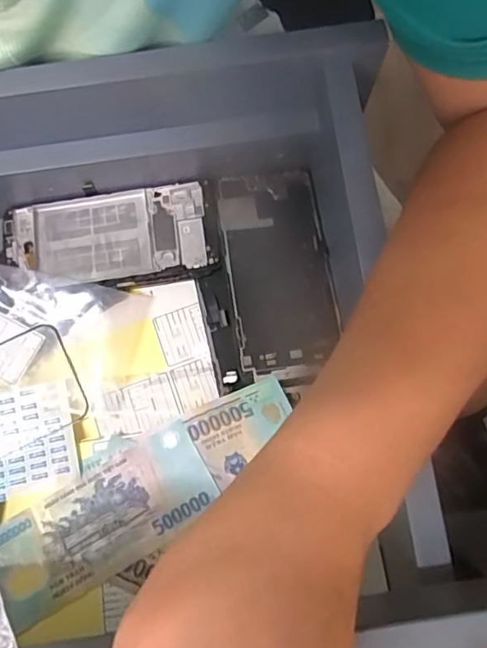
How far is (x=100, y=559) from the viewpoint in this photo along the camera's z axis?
0.344 m

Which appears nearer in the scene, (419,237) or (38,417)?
(419,237)

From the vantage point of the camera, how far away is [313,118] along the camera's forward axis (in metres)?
0.343

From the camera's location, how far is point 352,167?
0.943 ft

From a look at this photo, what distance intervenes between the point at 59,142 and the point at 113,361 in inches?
7.09

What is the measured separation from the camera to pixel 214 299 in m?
0.378

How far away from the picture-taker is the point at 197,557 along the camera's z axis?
17.9cm

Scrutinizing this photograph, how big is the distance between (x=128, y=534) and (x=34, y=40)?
0.993 feet

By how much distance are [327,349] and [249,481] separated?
0.173 meters

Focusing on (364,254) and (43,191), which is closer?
(364,254)

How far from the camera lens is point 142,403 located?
37.5cm

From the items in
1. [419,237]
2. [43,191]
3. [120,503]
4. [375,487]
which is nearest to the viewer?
[375,487]

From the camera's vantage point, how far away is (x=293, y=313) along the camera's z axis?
36.6 centimetres

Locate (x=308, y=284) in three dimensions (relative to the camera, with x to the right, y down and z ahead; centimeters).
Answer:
(4.6, -2.8, 37.2)

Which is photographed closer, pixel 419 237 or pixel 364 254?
pixel 419 237

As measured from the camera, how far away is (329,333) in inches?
14.26

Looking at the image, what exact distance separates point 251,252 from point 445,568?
22.5 centimetres

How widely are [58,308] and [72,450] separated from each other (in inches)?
3.85

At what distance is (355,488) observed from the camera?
196 millimetres

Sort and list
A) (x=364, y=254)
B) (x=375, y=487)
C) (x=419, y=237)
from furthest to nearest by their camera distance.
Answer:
(x=364, y=254), (x=419, y=237), (x=375, y=487)

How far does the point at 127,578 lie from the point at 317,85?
339 millimetres

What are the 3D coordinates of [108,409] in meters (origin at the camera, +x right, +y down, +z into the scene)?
(-0.094, 0.060, 0.373)

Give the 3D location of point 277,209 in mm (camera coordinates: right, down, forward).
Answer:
(25, -85, 384)
